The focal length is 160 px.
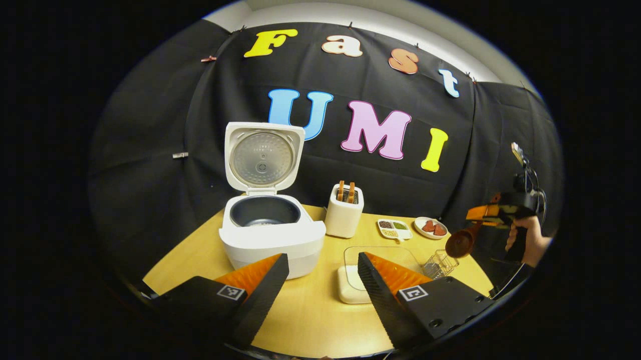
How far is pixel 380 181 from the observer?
2.681ft

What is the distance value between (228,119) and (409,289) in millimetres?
949

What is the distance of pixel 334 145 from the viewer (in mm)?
767

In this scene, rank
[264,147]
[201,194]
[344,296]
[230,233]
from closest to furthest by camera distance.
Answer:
[230,233], [344,296], [264,147], [201,194]

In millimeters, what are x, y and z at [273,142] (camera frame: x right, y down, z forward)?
(-142, -137, 446)

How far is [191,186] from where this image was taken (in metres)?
0.727

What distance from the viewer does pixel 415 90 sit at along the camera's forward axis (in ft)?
2.103

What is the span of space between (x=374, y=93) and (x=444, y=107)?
497 mm

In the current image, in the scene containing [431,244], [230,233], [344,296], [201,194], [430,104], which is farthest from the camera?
[201,194]

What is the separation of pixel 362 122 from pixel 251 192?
62.1 cm

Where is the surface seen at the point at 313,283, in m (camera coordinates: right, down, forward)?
(-0.021, 0.304, 0.345)

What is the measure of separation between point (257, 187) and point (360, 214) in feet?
1.213

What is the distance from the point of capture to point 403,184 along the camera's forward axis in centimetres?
82.0

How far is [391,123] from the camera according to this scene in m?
0.716

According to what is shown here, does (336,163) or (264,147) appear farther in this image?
(336,163)

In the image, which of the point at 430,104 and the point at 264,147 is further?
the point at 430,104

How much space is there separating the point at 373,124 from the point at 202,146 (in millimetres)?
951

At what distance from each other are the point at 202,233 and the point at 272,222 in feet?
0.887

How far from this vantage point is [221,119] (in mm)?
685

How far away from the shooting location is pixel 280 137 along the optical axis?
447 mm

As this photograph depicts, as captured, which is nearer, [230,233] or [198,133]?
[230,233]

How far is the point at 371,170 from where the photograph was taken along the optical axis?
0.803 meters

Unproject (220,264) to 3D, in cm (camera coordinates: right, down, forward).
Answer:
(-28.5, 26.3, 32.7)
